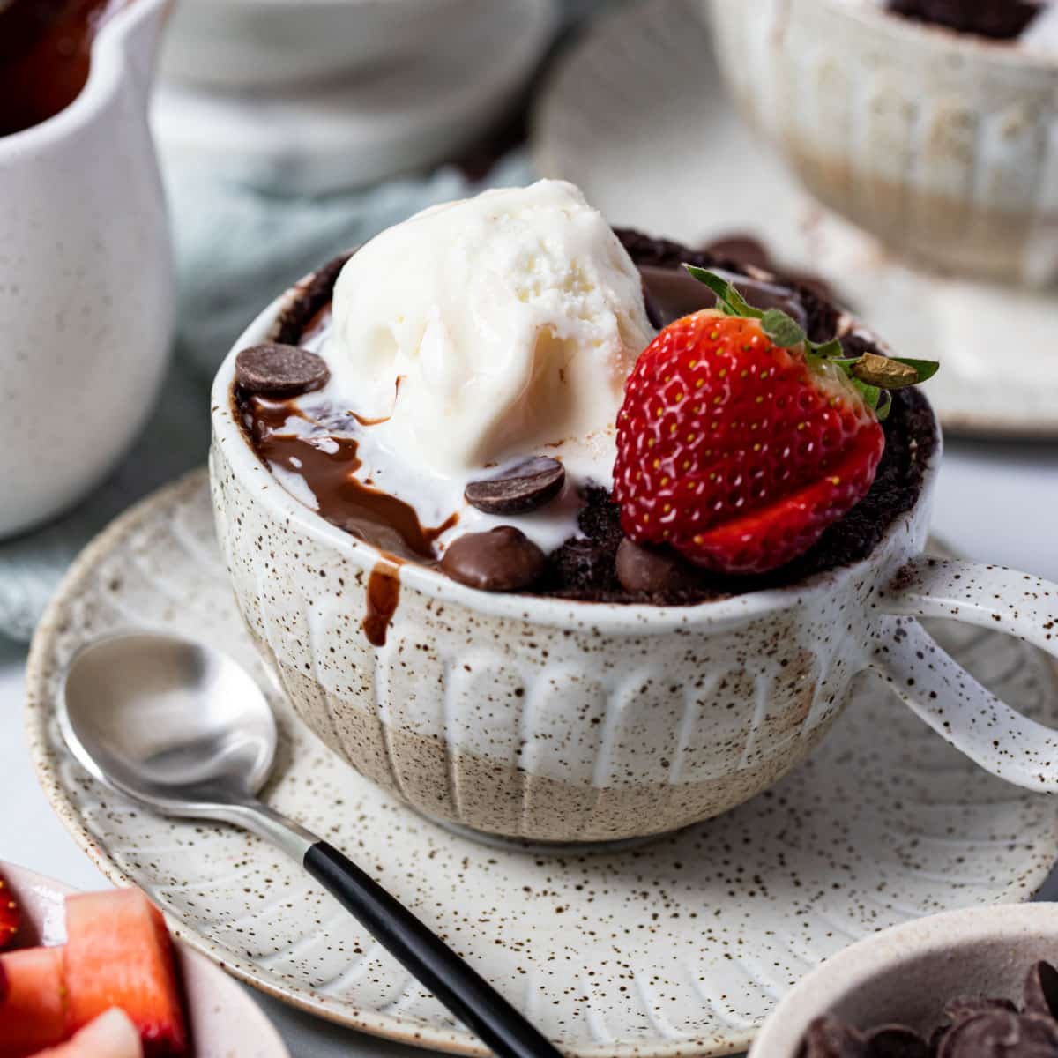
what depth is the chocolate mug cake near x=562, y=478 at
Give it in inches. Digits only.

12

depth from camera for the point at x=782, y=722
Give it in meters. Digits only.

0.30

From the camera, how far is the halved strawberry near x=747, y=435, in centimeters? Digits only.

28

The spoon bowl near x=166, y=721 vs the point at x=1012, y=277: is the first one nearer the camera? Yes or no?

yes

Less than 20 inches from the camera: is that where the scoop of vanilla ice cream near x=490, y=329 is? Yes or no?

yes

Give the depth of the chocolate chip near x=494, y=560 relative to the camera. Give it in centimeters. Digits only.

29

